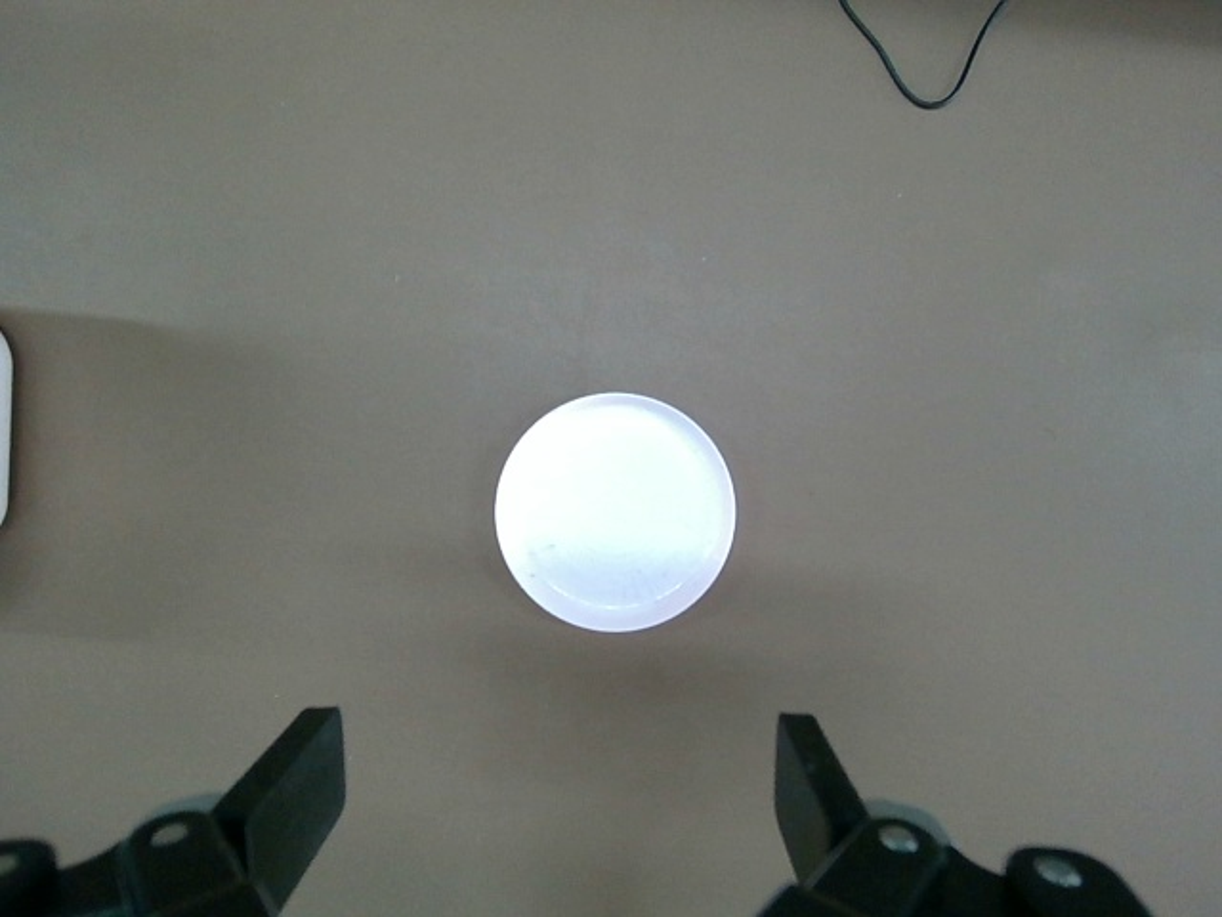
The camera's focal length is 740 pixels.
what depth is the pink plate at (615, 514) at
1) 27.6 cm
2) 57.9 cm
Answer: 2) 57.9 cm
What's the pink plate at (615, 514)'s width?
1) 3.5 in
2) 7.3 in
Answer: 2) 7.3 in
